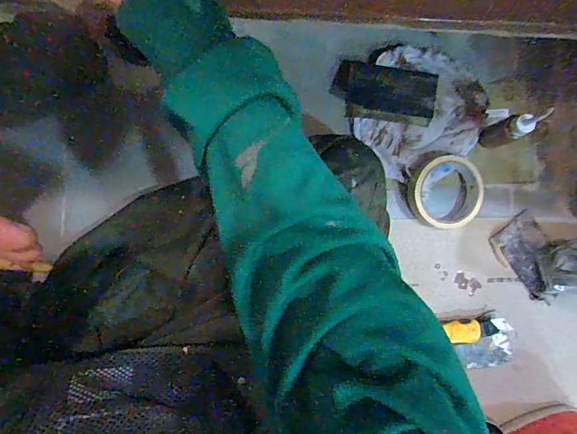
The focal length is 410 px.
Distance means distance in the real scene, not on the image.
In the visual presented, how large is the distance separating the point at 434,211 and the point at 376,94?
0.178m

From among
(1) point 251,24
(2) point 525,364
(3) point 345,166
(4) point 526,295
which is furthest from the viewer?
(2) point 525,364

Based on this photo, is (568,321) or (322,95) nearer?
(322,95)

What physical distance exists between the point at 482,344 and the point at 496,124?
0.303 m

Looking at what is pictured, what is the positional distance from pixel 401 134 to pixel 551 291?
304 millimetres

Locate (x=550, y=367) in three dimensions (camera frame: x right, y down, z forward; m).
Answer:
(0.432, 0.248, 0.670)

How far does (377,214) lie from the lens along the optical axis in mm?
450

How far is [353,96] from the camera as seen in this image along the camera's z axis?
553 millimetres

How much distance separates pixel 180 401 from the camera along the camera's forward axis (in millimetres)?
341

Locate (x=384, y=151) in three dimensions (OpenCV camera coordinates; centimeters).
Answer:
(13.0, -8.8, 54.8)

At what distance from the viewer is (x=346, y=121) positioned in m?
0.554

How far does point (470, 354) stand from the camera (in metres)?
0.565

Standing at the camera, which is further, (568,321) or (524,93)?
(568,321)

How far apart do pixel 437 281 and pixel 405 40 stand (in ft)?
1.088

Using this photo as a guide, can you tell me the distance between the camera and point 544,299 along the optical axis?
57.2 cm

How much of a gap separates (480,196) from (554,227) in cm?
11.0

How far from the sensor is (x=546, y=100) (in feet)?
1.777

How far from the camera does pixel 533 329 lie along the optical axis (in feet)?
2.186

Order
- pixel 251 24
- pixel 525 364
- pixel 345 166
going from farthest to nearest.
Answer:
pixel 525 364, pixel 251 24, pixel 345 166

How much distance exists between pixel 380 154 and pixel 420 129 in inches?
2.44

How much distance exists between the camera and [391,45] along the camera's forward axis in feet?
1.776

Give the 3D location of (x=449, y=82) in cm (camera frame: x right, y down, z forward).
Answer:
(21.8, -18.3, 55.2)

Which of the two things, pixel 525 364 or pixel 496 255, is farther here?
pixel 525 364
